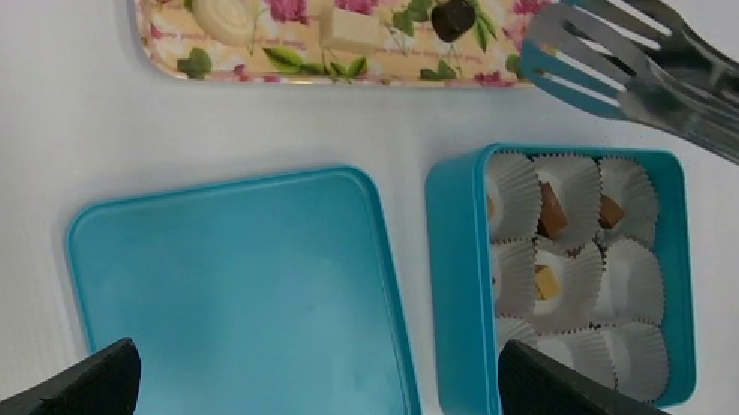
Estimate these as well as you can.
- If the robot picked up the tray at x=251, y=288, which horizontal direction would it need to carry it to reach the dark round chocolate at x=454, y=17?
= right
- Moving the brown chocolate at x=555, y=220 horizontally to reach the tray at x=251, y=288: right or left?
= left
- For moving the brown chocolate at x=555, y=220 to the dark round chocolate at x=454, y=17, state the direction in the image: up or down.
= up
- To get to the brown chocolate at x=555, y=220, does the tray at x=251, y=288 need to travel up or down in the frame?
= up
